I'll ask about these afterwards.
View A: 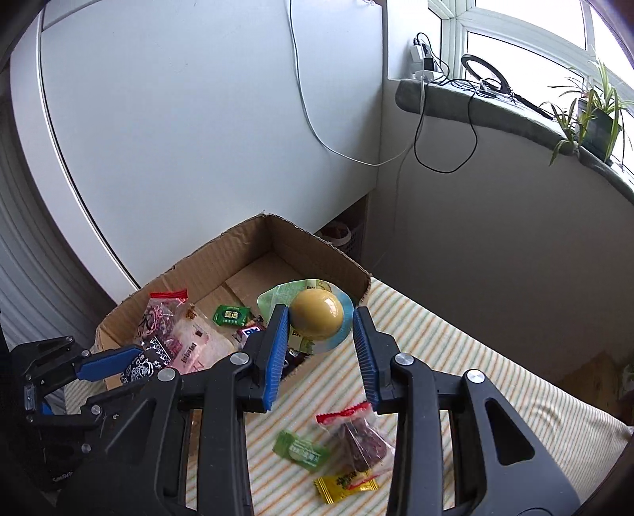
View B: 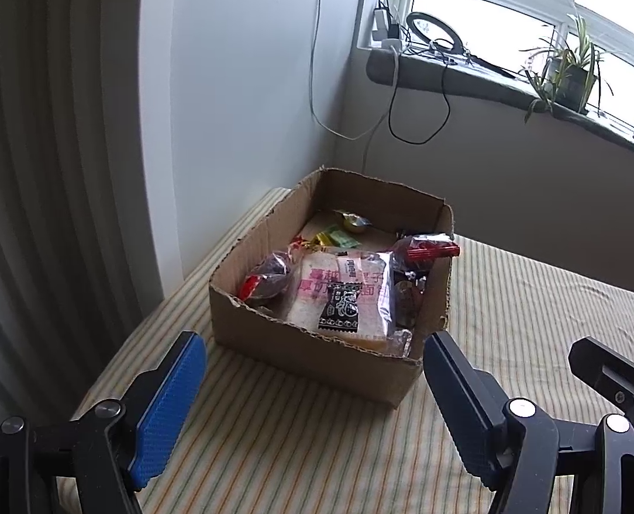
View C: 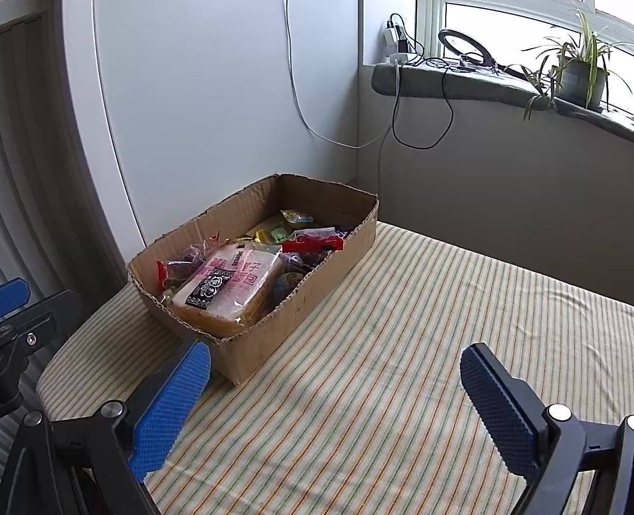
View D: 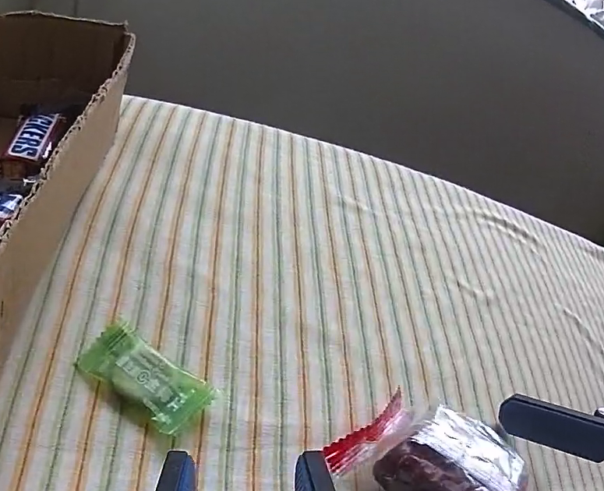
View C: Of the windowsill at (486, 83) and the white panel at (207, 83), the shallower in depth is the white panel.
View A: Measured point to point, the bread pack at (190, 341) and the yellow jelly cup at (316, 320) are 5.5 inches apart.
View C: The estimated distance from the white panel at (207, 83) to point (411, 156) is 20.6 inches.
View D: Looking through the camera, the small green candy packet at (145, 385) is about 5.7 inches away.
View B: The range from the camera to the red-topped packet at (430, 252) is 12.1 inches.
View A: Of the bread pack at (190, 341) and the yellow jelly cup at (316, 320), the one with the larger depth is the bread pack.
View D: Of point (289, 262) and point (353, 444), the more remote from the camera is point (289, 262).
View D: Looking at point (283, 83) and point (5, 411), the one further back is point (283, 83).
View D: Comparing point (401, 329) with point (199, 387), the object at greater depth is point (401, 329).
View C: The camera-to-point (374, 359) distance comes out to 10.6 inches.
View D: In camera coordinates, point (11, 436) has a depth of 4.7 inches.
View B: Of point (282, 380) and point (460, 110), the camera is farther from point (460, 110).
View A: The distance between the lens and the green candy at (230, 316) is 9.8 inches.
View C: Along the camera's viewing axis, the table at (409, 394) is 9.4 inches out.
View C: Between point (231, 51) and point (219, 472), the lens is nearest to point (219, 472).
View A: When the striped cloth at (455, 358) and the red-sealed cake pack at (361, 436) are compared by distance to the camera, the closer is the red-sealed cake pack.
